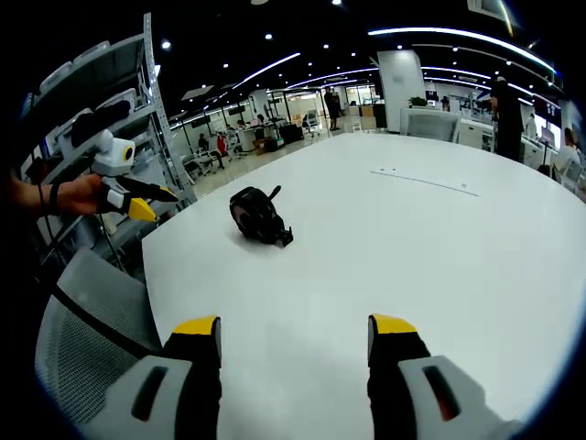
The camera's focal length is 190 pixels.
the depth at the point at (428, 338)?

136 mm

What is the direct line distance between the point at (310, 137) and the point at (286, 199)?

5186 mm

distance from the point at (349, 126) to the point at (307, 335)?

6263 mm

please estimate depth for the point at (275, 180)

573 mm

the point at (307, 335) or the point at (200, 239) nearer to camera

the point at (307, 335)

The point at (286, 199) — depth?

443 mm

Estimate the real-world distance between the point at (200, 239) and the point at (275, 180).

293 mm

